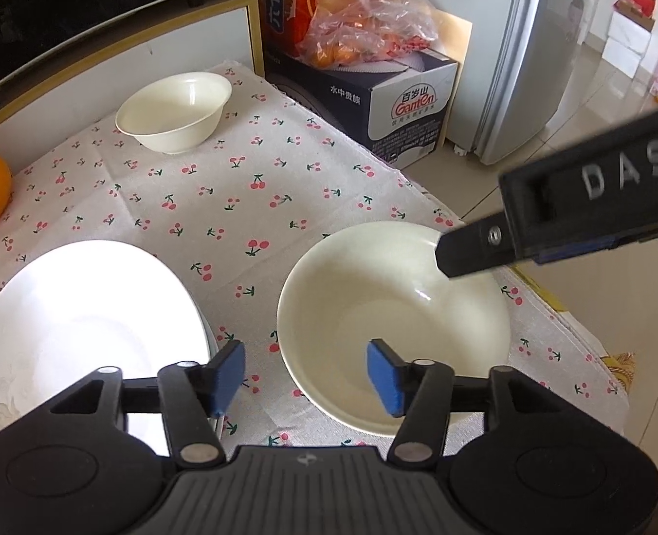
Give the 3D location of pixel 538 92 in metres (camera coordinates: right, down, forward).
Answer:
(0.491, -0.398, 0.666)

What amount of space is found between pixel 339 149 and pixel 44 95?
351mm

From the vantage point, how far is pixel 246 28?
0.421 meters

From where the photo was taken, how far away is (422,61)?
58.5 cm

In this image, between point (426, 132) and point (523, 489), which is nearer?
point (523, 489)

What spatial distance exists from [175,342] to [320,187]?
16.6 cm

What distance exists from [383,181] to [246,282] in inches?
5.28

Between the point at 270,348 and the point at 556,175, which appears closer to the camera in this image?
the point at 556,175

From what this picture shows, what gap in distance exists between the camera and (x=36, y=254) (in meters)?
0.240

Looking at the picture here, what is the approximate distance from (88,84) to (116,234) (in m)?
0.235

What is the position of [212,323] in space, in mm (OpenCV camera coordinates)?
(-73, 36, 219)

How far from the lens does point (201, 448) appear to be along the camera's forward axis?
0.198ft

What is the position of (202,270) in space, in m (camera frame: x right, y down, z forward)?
(-0.087, 0.002, 0.241)

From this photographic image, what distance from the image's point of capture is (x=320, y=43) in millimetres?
527

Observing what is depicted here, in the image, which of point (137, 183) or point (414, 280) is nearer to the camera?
point (414, 280)

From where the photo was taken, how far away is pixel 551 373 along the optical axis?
0.201 meters

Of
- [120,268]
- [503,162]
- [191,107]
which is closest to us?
[120,268]

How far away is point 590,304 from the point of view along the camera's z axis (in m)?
0.612

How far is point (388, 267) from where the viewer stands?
7.86 inches

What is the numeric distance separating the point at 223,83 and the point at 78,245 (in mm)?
212

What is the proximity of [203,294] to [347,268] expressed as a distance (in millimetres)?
101

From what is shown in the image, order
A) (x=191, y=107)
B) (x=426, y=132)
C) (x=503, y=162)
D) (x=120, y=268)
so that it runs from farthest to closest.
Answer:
(x=503, y=162)
(x=426, y=132)
(x=191, y=107)
(x=120, y=268)

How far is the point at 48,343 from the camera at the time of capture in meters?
0.179
